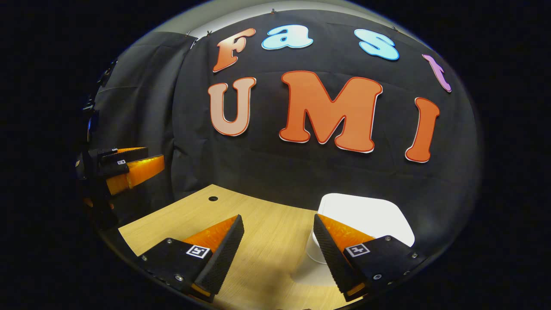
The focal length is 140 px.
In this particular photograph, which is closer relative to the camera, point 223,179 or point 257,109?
point 257,109

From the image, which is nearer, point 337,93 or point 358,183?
point 337,93

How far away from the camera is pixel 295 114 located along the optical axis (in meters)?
0.447

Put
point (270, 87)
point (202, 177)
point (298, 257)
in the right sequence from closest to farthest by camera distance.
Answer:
point (298, 257), point (270, 87), point (202, 177)

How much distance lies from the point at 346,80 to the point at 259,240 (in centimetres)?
68.9

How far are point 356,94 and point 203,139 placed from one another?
690 millimetres

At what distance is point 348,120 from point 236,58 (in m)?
0.542

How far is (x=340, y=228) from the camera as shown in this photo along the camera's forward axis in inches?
4.21

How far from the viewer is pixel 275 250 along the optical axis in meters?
0.370

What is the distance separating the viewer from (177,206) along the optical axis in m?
0.513

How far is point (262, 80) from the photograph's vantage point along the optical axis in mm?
438

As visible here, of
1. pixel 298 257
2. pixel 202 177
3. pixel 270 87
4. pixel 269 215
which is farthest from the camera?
pixel 202 177

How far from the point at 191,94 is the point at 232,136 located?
33.0 centimetres

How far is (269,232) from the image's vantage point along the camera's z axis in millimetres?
457

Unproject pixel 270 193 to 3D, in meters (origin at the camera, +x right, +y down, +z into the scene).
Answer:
(-0.030, 0.192, 0.641)

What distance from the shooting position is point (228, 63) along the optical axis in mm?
452

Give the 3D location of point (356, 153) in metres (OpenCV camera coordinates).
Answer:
(0.276, -0.020, 0.422)

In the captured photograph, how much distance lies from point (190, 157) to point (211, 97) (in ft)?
1.152

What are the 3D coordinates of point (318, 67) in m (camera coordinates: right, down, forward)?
(0.141, -0.346, 0.354)

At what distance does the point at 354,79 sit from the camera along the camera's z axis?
32.6 centimetres

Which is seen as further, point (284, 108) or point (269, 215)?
point (269, 215)

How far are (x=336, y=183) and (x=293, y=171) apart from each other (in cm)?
18.1

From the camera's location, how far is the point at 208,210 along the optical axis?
1.778ft
